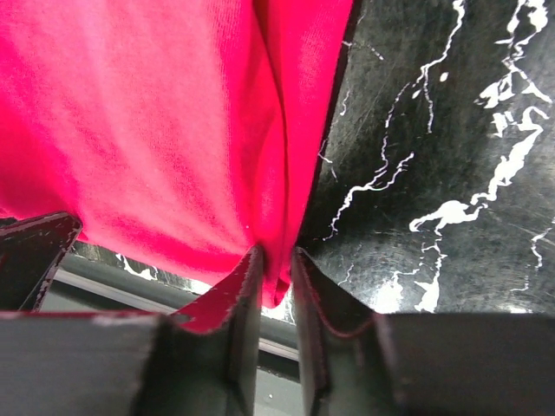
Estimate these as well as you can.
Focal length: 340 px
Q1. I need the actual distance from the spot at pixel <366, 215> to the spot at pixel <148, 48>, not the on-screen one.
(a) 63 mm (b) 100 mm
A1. (b) 100 mm

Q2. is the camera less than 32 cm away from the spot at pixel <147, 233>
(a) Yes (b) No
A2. (a) Yes

